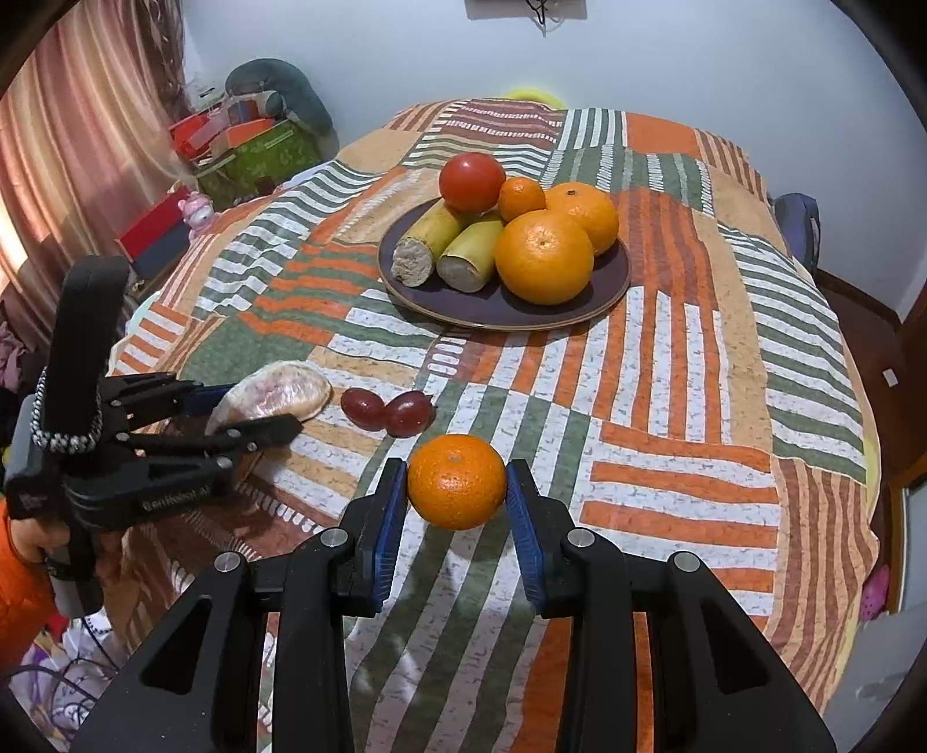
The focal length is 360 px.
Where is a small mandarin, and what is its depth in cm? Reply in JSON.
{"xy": [457, 482], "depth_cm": 10.5}
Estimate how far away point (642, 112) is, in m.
0.844
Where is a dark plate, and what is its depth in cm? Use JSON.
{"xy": [613, 284], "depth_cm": 22.7}
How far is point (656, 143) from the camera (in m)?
0.355
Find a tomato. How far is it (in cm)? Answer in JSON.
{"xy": [471, 182], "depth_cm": 21.9}
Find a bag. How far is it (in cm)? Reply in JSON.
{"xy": [250, 138], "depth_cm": 103.0}
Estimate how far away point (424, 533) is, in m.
0.152
